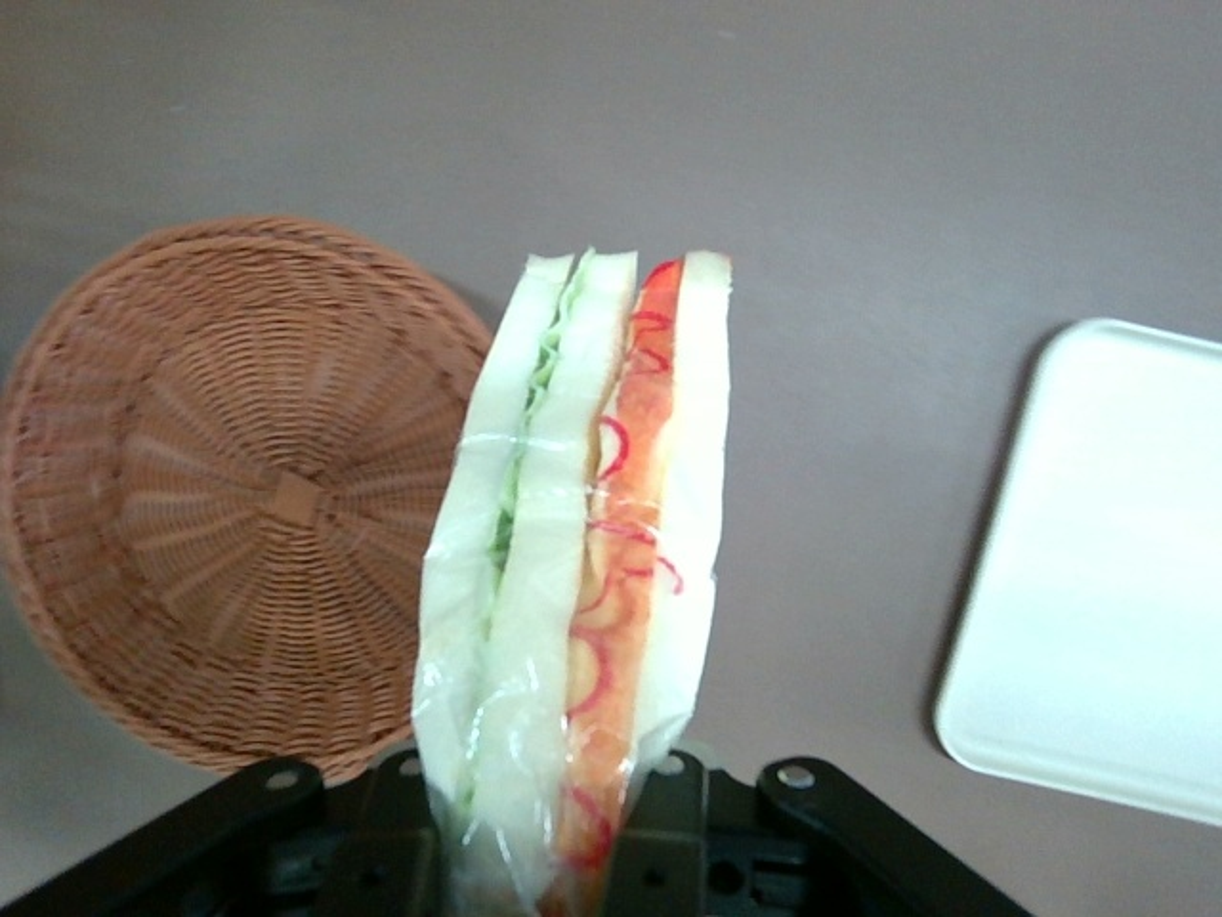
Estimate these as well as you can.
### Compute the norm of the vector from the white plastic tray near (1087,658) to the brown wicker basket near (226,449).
Estimated: 50.9 centimeters.

